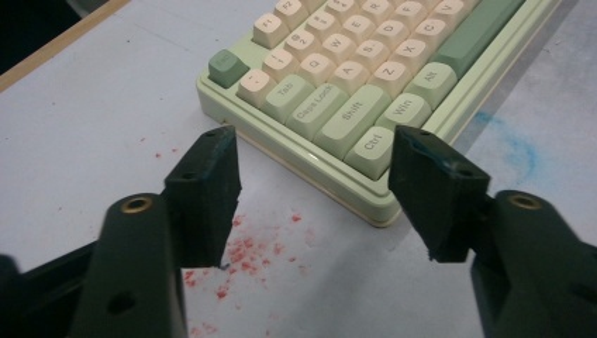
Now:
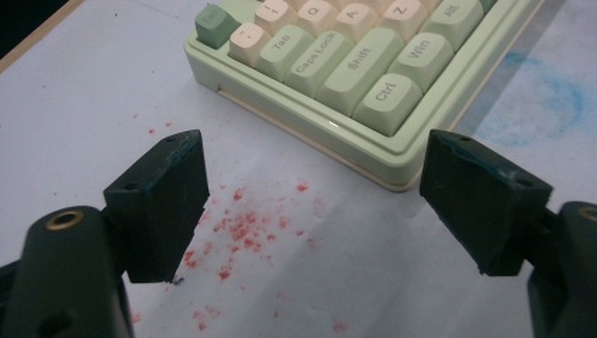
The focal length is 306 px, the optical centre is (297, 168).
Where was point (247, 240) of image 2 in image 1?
[244, 263]
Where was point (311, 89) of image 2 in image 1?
[309, 133]
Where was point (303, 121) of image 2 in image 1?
[300, 160]
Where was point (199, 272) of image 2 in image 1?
[198, 291]
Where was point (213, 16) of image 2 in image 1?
[225, 60]
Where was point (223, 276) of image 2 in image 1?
[220, 296]
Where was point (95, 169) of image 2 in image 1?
[101, 188]
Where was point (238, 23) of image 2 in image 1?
[247, 67]
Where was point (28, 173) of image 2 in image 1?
[34, 187]
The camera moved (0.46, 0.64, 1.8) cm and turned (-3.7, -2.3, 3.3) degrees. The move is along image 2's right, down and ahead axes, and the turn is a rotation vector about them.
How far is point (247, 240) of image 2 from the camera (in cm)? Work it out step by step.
Same point in image 1: (244, 263)
Lens distortion: small
Corrected for the turn = (244, 263) rotated by (3.7, 2.3, -3.3) degrees = (262, 244)
Shift in x = 262 - 247 = 15 px
Pixels from centre = 262 - 297 = -35 px
Depth = (focal length * move right - pixels from centre * move ahead) / shift = (306 * 0.46 - (-35) * 1.8) / 15 = (140.76 - (-63)) / 15 = 203.76 / 15 = 13.6 cm
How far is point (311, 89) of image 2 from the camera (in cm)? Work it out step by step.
Same point in image 1: (309, 133)
Lens distortion: small
Corrected for the turn = (309, 133) rotated by (3.7, 2.3, -3.3) degrees = (319, 112)
Shift in y = 112 - 89 = 23 px
Pixels from centre = 112 - 168 = -56 px
Depth = (focal length * move down - pixels from centre * move ahead) / shift = (306 * 0.64 - (-56) * 1.8) / 23 = (195.84 - (-100.8)) / 23 = 296.64 / 23 = 12.9 cm
